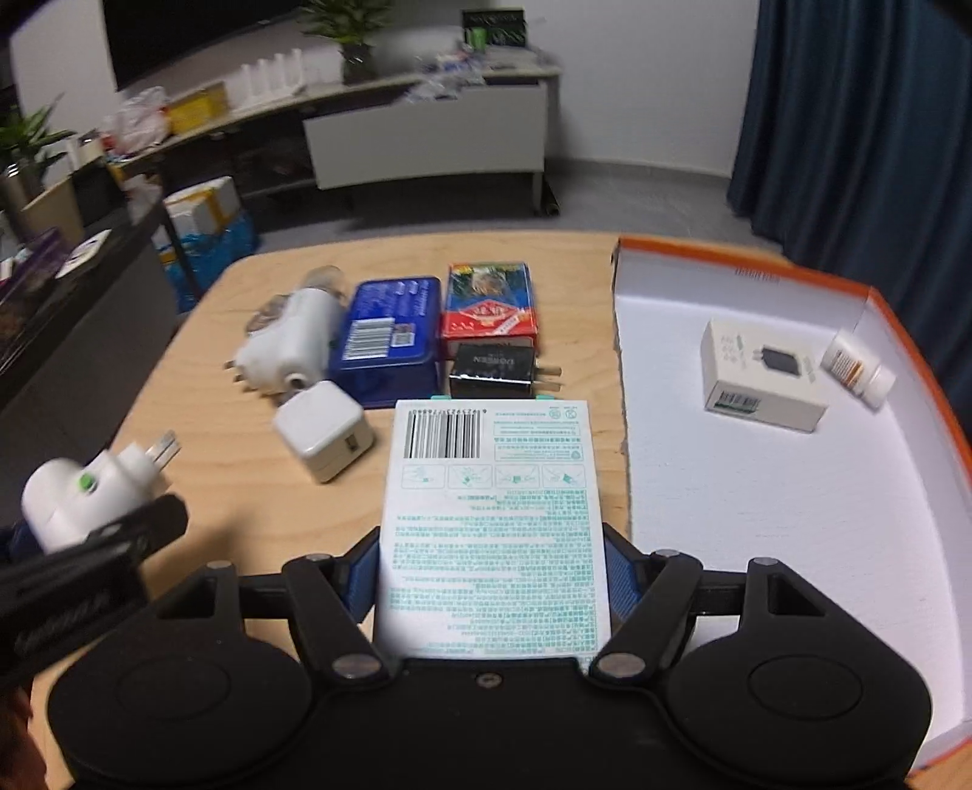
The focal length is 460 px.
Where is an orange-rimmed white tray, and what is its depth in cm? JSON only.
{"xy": [740, 261], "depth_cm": 26.9}
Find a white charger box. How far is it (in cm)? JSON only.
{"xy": [762, 377], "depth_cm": 21.9}
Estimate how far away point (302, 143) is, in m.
1.021
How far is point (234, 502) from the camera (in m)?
0.213
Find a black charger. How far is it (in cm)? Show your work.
Pixel: (496, 364)
Opposite edges: (451, 371), (561, 371)
Size in pixels = 561 - 451 = 110 px
Real size ≈ 6.3 cm
Distance from the camera = focal length × real size / size in pixels = 460 × 6.3 / 110 = 26.3 cm
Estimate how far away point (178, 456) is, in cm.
23.4
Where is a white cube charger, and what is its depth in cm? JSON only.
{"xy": [321, 428], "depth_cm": 20.8}
